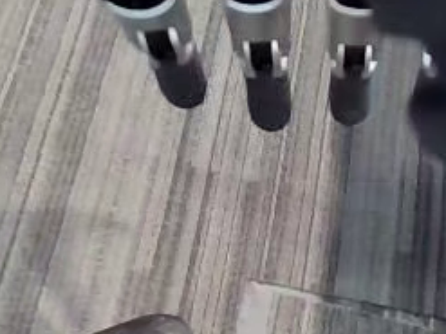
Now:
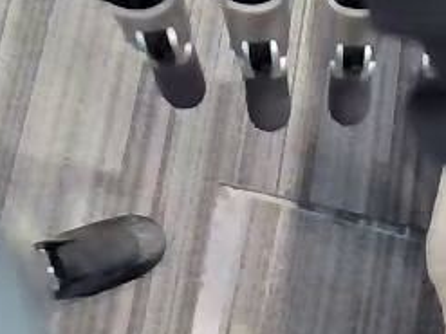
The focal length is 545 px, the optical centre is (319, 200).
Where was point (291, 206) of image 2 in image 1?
[317, 300]
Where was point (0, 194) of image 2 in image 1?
[35, 297]
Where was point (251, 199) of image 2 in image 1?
[277, 294]
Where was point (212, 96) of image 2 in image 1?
[238, 194]
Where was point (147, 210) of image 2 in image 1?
[174, 308]
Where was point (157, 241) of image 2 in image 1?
out of view
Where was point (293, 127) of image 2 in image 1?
[316, 221]
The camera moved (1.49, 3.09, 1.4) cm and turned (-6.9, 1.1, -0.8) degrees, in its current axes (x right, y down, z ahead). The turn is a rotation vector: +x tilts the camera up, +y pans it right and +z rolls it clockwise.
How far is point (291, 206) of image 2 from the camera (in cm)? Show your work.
In image 1: (317, 300)
Lens distortion: small
With the camera's turn undone = (317, 300) rotated by (6.9, -1.1, 0.8) degrees = (306, 233)
Disparity in y = 233 - 206 = 27 px
Pixels from centre = 233 - 200 = 33 px
Depth = (focal length × move down - pixels from centre × move ahead) / disparity = (545 × 3.09 - 33 × 1.4) / 27 = (1684.05 - 46.2) / 27 = 1637.85 / 27 = 60.7 cm
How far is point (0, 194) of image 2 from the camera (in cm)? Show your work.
In image 1: (35, 297)
Lens distortion: small
With the camera's turn undone = (35, 297) rotated by (6.9, -1.1, 0.8) degrees = (25, 227)
Disparity in y = 227 - 194 = 33 px
Pixels from centre = 227 - 200 = 27 px
Depth = (focal length × move down - pixels from centre × move ahead) / disparity = (545 × 3.09 - 27 × 1.4) / 33 = (1684.05 - 37.8) / 33 = 1646.25 / 33 = 49.9 cm
